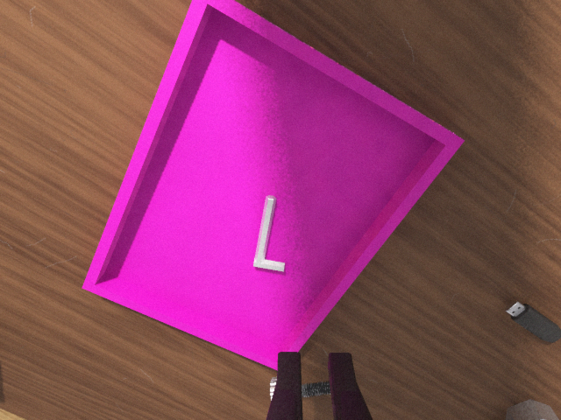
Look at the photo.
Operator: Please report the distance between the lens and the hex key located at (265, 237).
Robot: Around 18.5 cm.
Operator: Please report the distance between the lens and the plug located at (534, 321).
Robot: Around 20.2 cm.
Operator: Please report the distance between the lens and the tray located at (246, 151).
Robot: Around 17.1 cm.
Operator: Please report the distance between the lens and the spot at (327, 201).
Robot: Around 18.0 cm.
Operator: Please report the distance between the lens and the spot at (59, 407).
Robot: Around 25.9 cm.
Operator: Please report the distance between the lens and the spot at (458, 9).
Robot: Around 14.6 cm.
